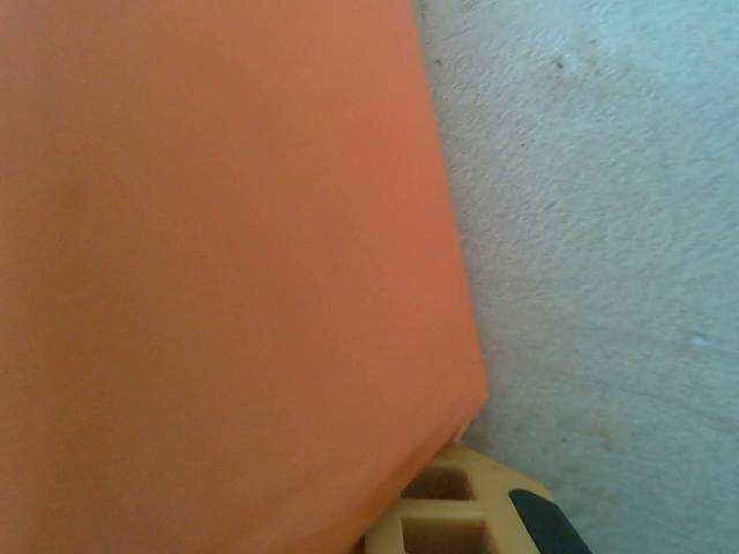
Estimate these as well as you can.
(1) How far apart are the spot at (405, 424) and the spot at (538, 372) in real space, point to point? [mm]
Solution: 25 mm
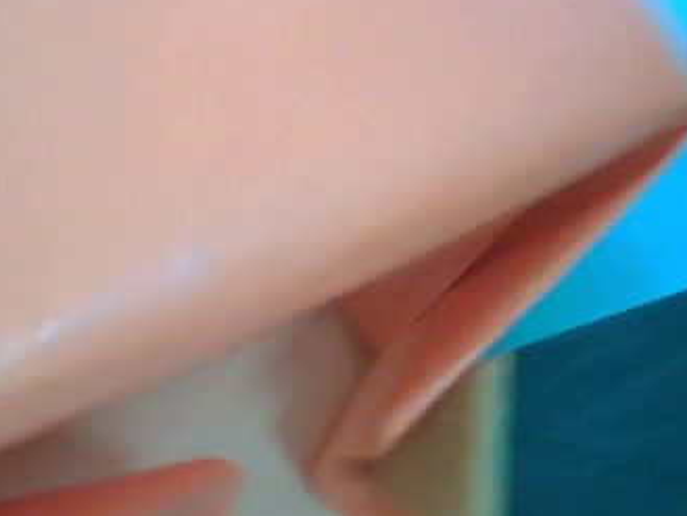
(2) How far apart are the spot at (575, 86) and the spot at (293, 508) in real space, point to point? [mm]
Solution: 90 mm
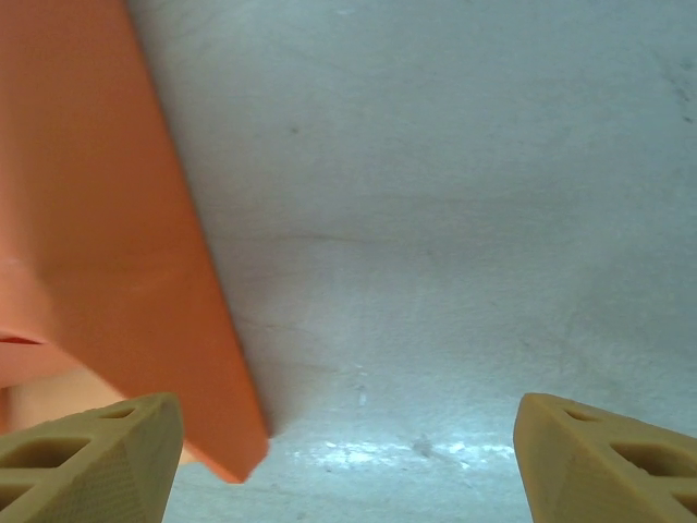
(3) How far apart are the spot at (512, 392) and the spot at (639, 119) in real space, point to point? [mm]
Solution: 79 mm
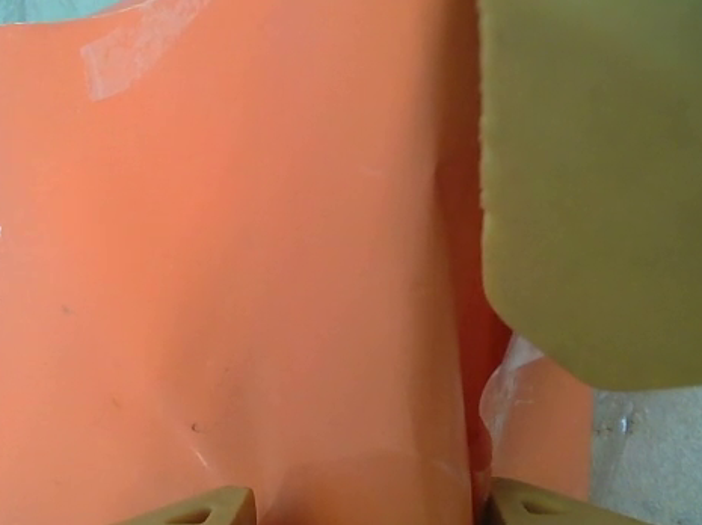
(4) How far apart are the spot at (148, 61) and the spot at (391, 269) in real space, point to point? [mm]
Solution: 84 mm
